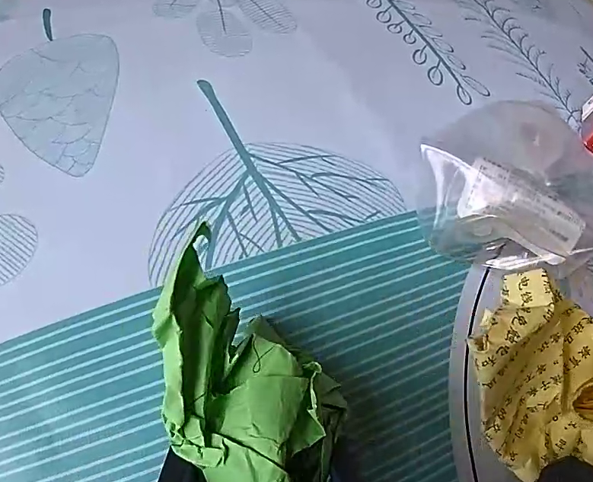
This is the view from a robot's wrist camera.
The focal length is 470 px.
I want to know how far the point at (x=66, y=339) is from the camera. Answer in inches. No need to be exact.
About 5 inches
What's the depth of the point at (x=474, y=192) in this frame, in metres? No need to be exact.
About 0.17 metres
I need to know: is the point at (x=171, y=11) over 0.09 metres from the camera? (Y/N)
Y
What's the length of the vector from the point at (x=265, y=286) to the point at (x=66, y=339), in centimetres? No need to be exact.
About 6 centimetres
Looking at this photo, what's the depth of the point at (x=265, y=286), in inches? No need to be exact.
About 6 inches
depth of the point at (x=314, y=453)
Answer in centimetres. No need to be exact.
About 10 centimetres
